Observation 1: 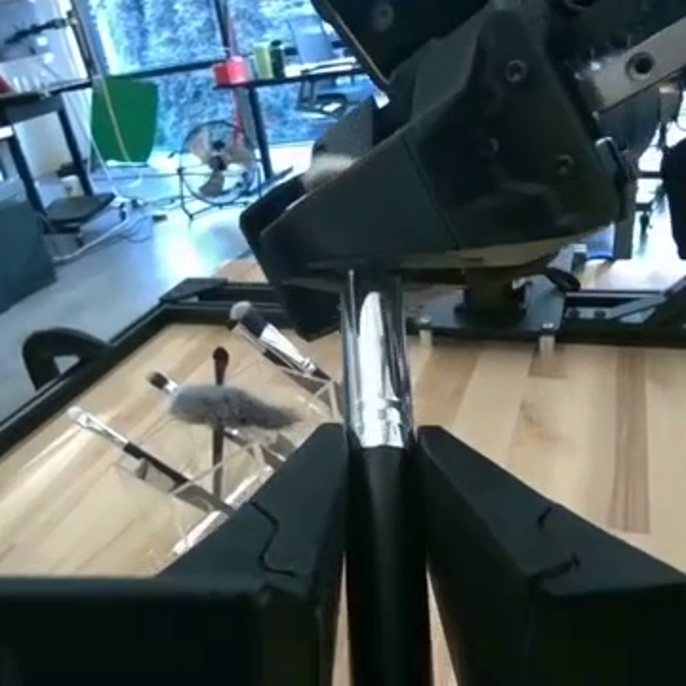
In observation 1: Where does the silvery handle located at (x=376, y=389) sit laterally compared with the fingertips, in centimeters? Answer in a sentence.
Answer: The TCP must translate sideways to align with the silvery handle located at (x=376, y=389), by 0.2 centimetres to the left.
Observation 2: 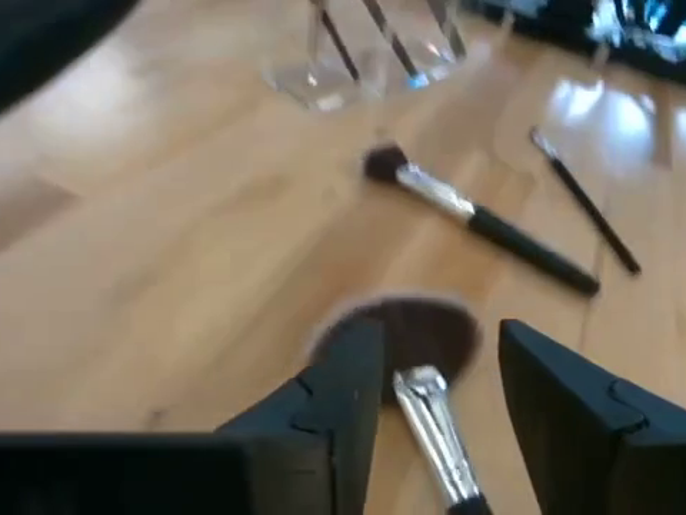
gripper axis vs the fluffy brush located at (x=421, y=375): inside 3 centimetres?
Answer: no
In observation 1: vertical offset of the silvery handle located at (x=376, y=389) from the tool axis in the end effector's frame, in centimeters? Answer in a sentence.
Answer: The up/down move of the end effector in its own frame that lines it up with the silvery handle located at (x=376, y=389) is 1.2 centimetres up.
